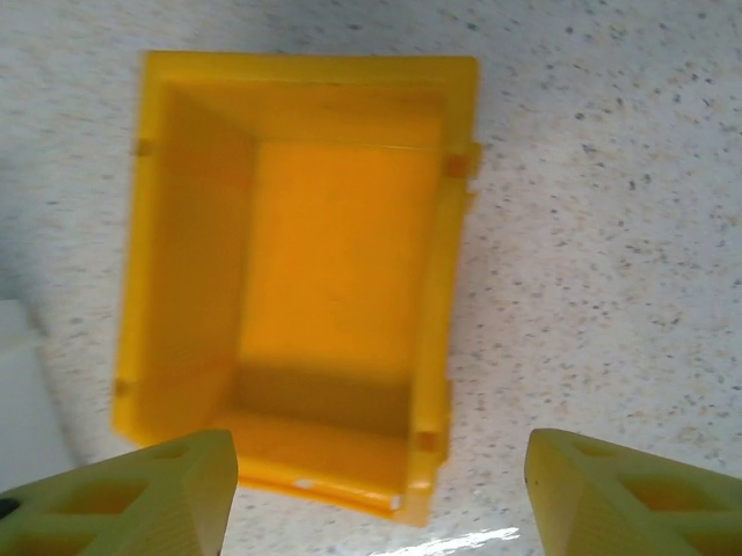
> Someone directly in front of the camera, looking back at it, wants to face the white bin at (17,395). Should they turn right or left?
right
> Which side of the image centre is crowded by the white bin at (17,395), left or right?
left
